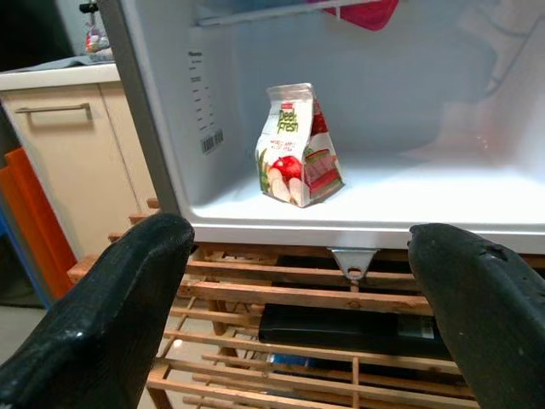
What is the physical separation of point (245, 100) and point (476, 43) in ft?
0.98

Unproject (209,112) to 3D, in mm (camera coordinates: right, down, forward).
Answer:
(-79, -110, 427)

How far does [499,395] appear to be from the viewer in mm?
68

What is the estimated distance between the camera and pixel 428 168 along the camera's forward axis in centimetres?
43.9

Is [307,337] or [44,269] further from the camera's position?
[44,269]

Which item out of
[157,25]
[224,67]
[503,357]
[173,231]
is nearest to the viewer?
[503,357]

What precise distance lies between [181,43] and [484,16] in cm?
34.4

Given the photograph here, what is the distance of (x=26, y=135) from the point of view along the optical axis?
0.97 m

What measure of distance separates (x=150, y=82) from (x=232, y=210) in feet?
0.54

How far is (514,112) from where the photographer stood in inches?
14.99

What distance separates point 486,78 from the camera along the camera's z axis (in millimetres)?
427

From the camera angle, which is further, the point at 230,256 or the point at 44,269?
the point at 44,269

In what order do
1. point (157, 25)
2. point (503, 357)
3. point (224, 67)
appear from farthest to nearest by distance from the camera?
1. point (224, 67)
2. point (157, 25)
3. point (503, 357)

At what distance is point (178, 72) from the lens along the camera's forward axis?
1.203 ft

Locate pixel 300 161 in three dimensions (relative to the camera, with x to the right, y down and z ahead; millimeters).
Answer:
(30, -42, 365)

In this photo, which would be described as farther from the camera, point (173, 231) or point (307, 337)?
point (307, 337)

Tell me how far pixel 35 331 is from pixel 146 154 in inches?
13.17

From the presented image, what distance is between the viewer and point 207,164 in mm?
426

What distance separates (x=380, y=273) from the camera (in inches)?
13.28

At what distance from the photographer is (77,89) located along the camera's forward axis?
87.4 cm

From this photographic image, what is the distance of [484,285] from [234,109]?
45.7cm

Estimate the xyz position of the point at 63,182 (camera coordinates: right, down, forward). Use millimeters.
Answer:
(-620, -54, 1013)

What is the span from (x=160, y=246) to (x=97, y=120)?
0.95 m
